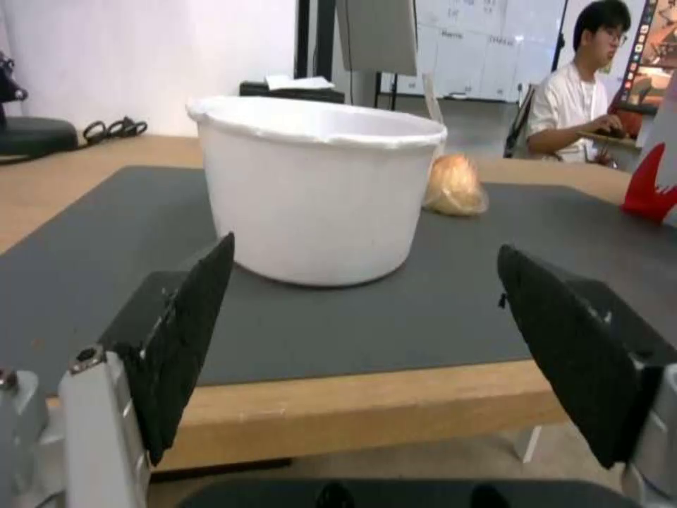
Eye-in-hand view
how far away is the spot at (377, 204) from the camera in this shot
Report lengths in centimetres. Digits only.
26.5
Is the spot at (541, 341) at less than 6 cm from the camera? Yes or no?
No.
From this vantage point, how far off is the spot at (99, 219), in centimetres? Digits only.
35.0
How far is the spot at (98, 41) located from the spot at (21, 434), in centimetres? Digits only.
81.4
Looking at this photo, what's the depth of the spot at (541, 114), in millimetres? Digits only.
1920
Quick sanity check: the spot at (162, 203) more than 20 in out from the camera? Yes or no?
No.
